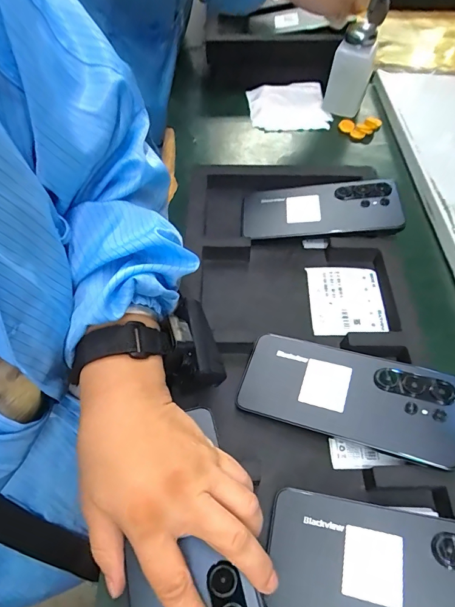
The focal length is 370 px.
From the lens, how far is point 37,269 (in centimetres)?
22.5

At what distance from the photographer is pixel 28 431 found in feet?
0.731

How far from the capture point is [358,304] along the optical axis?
374 millimetres

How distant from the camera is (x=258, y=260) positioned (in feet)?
1.342

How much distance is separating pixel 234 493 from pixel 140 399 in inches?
3.31

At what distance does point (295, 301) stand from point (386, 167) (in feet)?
0.788

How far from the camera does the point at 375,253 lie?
40.0cm

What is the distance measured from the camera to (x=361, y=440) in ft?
0.898

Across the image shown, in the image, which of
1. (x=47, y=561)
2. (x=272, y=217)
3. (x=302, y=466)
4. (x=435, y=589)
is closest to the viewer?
(x=435, y=589)

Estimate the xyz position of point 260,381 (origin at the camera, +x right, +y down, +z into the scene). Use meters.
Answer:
(0.028, 0.068, 0.312)

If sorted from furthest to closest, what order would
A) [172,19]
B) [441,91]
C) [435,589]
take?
[441,91] → [172,19] → [435,589]

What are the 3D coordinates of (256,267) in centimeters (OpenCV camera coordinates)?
(3.1, -3.7, 40.4)

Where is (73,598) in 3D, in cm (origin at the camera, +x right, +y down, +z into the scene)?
(-35.9, 68.8, 79.8)

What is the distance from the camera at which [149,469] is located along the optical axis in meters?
0.205

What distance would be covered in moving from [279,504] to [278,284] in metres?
0.215

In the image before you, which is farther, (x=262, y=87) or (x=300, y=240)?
(x=262, y=87)

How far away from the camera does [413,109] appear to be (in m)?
0.690

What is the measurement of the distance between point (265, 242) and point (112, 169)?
0.186 meters

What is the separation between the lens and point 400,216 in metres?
0.403

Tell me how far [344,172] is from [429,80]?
33.4 centimetres

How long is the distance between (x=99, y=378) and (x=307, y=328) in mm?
202

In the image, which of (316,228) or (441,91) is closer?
(316,228)

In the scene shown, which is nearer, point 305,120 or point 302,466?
point 302,466
